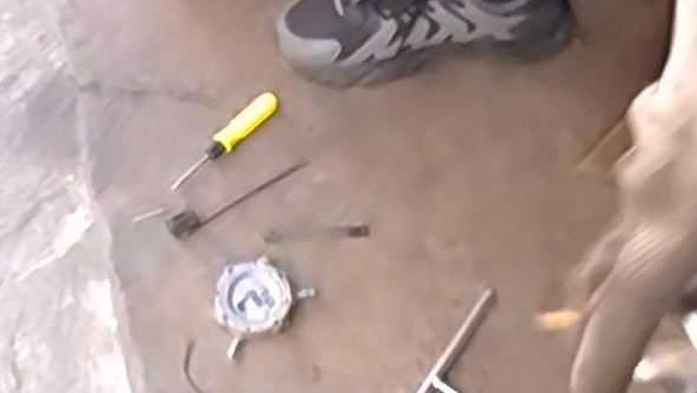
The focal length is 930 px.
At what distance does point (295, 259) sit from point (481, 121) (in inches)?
9.78

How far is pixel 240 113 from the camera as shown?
0.884 metres

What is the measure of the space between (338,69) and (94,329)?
13.60 inches

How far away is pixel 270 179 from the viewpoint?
0.870 meters

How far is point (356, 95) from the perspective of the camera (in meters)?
0.925

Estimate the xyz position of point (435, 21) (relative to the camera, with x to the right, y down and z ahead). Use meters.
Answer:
(0.081, -0.164, 0.892)

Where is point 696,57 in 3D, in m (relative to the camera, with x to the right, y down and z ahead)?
(0.116, -0.046, 0.324)

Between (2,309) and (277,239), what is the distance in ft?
0.842

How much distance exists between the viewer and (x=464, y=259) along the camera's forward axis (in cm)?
86.3

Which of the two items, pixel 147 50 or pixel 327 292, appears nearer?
pixel 327 292

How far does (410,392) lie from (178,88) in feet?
1.231

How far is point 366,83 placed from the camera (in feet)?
3.055

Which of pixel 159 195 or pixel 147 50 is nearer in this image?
pixel 159 195

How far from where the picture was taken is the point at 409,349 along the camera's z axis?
31.83 inches

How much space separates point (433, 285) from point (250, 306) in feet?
0.554

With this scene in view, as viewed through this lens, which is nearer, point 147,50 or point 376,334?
point 376,334

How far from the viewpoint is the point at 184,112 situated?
902 millimetres

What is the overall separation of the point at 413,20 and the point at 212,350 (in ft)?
1.179

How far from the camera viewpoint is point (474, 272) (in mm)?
858

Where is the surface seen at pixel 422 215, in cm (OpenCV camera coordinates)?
(6.8, 1.8, 87.6)

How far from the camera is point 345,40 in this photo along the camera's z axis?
0.910 meters
